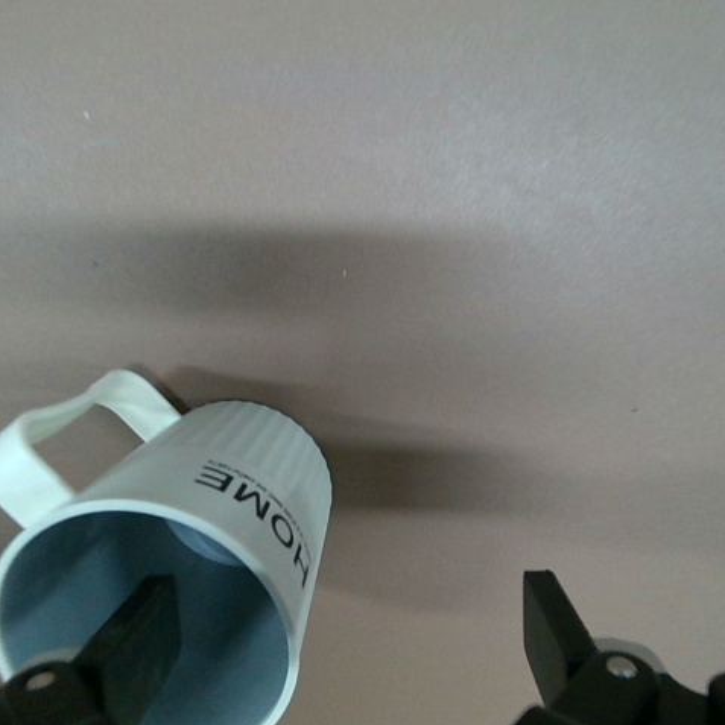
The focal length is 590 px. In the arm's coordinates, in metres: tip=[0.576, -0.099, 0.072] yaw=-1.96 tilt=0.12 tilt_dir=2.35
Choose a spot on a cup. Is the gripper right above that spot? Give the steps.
Cup: at (216, 505)
Spot straight below the gripper: (370, 475)
Error right in the image ~ -0.033 m
Error up in the image ~ 0.026 m, after correcting for the viewing angle (in raw pixels, the point is below the landing spot)
Image right, in the arm's axes = (cos(yaw), sin(yaw)) = (cos(-1.96), sin(-1.96)) = (-0.379, -0.925)
Image up, in the arm's axes = (-sin(yaw), cos(yaw)) = (0.925, -0.379)
Move = error right * image right + error up * image up = -0.033 * (-0.379, -0.925) + 0.026 * (0.925, -0.379) = (0.037, 0.021) m
Target = tip + move = (0.576, -0.099) + (0.037, 0.021) = (0.613, -0.078) m
Distance to move = sqrt(0.037**2 + 0.021**2) = 0.043 m
Lined up (within 0.02 m)? 0.043 >= 0.02, so no
